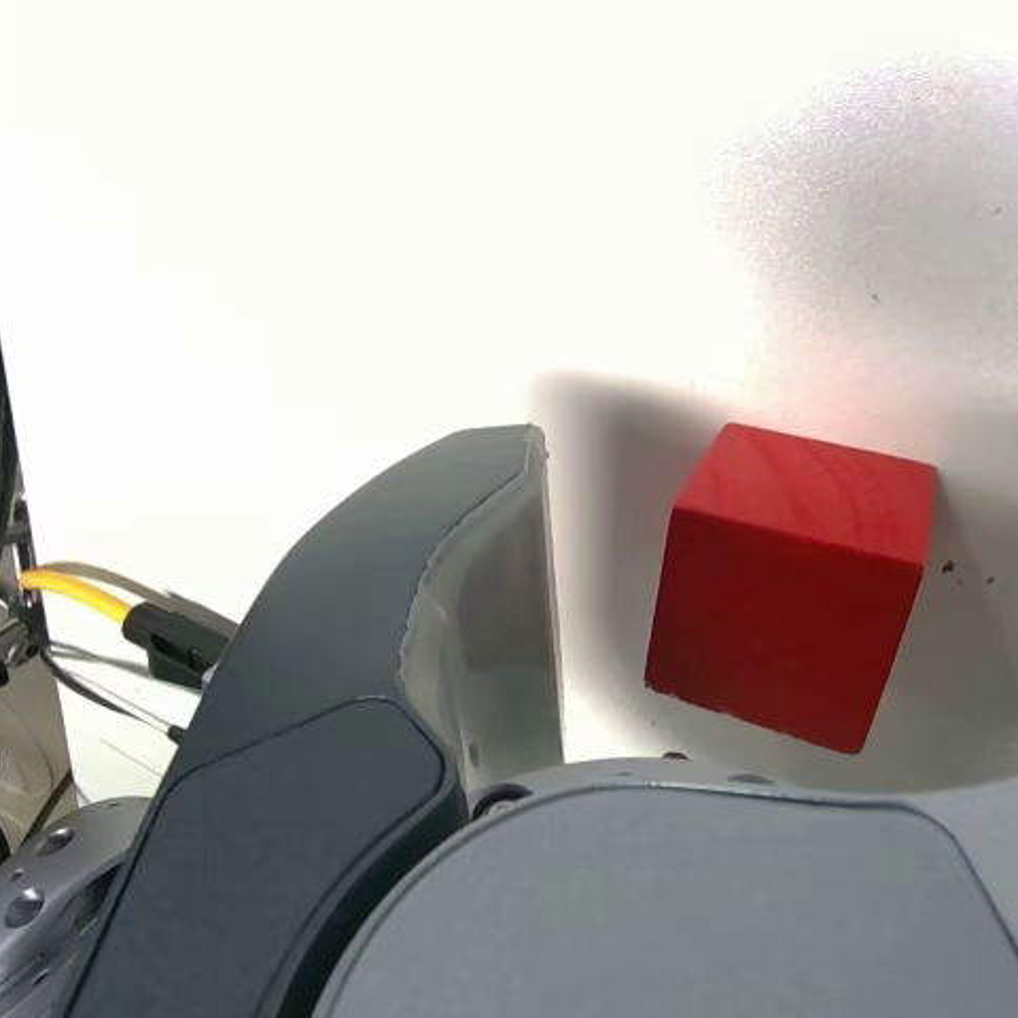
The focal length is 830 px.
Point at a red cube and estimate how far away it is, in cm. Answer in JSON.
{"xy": [792, 584], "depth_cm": 13.4}
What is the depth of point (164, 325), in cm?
22.1
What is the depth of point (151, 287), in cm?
21.8
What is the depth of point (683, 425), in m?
0.172
